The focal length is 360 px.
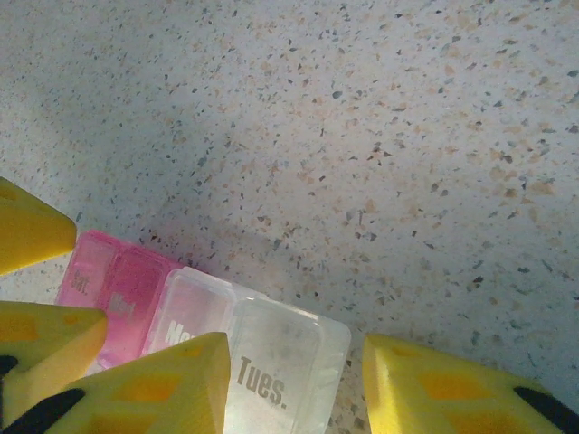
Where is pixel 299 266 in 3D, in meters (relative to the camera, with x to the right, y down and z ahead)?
(0.003, 0.015, 0.117)

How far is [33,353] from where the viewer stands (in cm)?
8.5

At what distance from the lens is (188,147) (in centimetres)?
15.8

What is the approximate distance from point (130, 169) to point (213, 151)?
5.3cm

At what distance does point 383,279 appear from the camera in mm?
103

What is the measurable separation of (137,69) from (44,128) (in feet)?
0.29

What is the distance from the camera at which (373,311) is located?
103mm

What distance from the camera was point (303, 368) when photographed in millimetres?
89

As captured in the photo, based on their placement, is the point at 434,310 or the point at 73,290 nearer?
the point at 434,310

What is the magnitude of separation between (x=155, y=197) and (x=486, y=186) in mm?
132

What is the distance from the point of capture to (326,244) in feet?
0.38

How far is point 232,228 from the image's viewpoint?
0.14 metres

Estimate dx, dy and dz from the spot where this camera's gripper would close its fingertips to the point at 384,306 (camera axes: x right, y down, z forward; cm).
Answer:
(2.6, -1.0, 0.8)

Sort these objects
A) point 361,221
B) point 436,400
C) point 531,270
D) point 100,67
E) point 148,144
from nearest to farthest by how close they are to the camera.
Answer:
point 436,400, point 531,270, point 361,221, point 148,144, point 100,67

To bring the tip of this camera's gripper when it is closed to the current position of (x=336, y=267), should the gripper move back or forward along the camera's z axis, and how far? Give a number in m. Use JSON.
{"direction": "forward", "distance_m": 0.018}

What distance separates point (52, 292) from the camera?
0.597ft

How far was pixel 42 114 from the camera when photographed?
23.6 centimetres

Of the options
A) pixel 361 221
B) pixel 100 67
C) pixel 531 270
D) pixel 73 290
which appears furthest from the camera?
pixel 100 67

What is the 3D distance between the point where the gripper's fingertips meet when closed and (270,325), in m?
0.01

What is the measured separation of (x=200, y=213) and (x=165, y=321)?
0.161 ft

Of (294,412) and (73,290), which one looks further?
(73,290)

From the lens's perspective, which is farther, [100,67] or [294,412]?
[100,67]

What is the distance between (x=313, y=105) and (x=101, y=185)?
122 millimetres

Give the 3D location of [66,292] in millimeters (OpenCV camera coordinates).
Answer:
(-86, 28, 135)

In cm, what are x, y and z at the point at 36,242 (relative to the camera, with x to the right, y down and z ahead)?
(-10.4, 0.9, 14.3)

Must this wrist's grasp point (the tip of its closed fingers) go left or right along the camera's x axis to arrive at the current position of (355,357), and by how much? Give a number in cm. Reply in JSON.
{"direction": "right", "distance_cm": 1.7}

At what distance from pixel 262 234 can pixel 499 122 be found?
3.20 inches
